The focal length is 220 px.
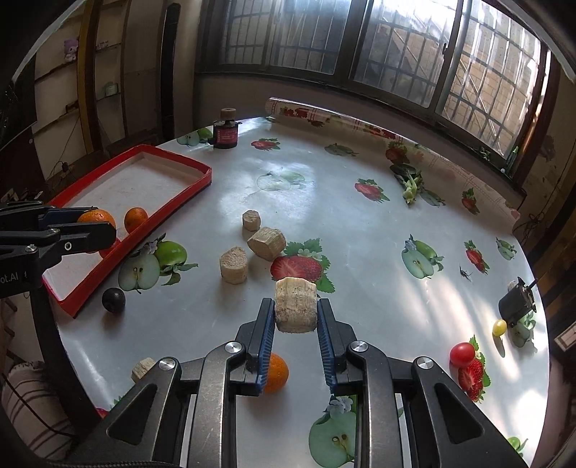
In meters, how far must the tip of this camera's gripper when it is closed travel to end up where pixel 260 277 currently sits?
0.116

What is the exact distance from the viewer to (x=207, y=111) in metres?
1.722

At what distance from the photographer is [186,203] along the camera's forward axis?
0.992ft

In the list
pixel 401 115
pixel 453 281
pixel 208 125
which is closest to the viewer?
pixel 453 281

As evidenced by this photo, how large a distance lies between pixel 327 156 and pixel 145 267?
455 millimetres

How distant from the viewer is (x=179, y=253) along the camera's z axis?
9.39 inches

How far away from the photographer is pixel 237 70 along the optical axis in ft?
4.696

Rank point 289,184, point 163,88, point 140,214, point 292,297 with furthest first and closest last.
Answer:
point 163,88 → point 289,184 → point 140,214 → point 292,297

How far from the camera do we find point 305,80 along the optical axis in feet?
3.874

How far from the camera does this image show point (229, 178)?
36.6cm

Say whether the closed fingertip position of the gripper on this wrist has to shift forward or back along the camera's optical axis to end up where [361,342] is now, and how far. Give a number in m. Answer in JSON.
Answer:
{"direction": "back", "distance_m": 0.048}

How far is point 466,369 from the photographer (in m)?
0.181

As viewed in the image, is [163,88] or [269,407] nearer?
[269,407]

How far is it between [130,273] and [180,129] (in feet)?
6.649

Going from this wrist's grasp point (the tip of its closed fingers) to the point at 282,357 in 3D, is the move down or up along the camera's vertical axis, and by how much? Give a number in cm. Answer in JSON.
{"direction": "down", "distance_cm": 6.2}

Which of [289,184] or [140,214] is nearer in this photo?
[140,214]

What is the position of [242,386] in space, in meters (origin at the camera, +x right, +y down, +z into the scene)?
(-0.018, 0.049, 0.066)

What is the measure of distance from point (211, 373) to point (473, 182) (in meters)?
0.733

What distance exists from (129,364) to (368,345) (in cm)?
20.4

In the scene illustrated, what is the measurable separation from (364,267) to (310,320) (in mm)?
182

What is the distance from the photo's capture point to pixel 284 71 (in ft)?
4.271

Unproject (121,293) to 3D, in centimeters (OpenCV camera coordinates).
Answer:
(-17.4, 4.7, 17.1)

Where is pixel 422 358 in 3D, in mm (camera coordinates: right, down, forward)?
(49, 43, 67)

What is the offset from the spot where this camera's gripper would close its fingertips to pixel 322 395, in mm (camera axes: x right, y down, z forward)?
(24, 92, 32)

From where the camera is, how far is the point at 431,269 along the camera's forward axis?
0.291 m

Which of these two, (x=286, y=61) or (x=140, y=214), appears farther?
(x=286, y=61)

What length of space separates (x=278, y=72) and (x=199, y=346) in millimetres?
1844
